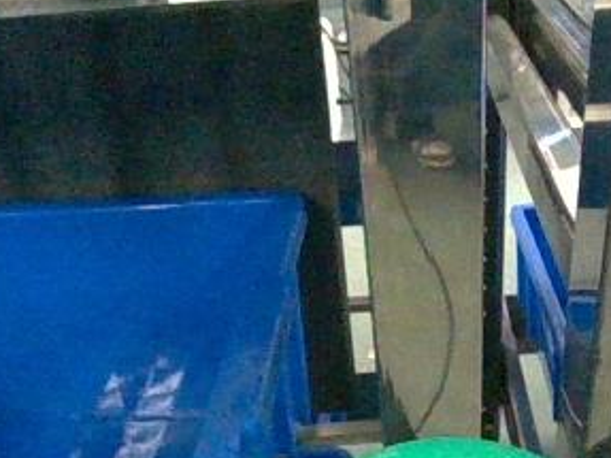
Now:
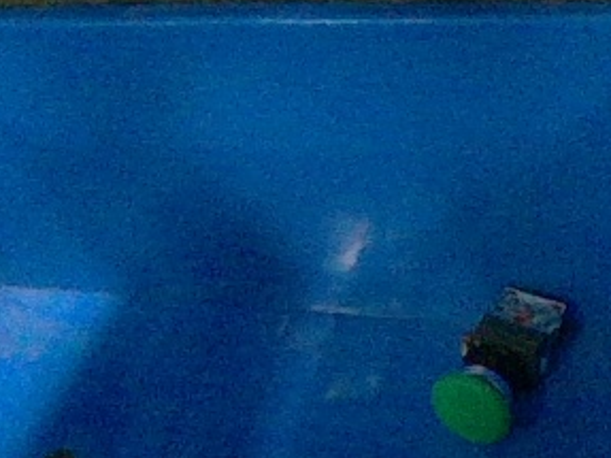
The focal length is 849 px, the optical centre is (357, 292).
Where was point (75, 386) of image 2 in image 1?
out of view
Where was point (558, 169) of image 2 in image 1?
[214, 297]
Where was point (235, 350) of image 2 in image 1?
[7, 448]
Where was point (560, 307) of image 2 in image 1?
hidden
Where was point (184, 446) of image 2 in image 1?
out of view
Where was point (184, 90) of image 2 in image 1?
out of view
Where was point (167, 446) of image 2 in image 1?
out of view
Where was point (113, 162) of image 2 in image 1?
out of view
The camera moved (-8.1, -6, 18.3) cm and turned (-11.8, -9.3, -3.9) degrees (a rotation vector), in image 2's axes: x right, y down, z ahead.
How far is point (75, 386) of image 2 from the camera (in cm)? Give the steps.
Match in image 1: out of view, so can't triangulate
Estimated depth ≈ 42.8 cm
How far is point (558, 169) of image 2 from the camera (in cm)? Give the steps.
Match in image 1: (214, 297)
Lens distortion: small
With the camera's turn undone = (214, 297) rotated by (11.8, 9.3, 3.9) degrees = (358, 116)
Shift in x = 358 - 558 = -200 px
Pixels from centre = 358 - 357 = 1 px
Depth = (focal length · move right - pixels from centre · move ahead) / shift = (849 · (-8.1) - 1 · 18.3) / (-200) = (-6876.9 - 18.3) / (-200) = -6895.2 / (-200) = 34.5 cm
